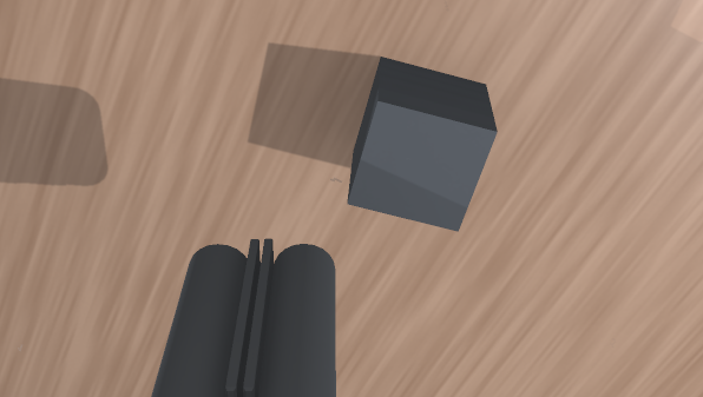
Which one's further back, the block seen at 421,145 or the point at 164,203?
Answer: The more distant is the point at 164,203.
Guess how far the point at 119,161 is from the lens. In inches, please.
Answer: 6.0 in from the camera.
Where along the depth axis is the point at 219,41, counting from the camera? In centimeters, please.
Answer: It's about 14.0 cm away.
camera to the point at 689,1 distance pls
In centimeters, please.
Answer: Estimated at 13.2 cm.
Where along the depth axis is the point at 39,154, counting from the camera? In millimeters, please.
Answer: I'd estimate 153 mm.
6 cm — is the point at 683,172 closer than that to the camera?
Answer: no
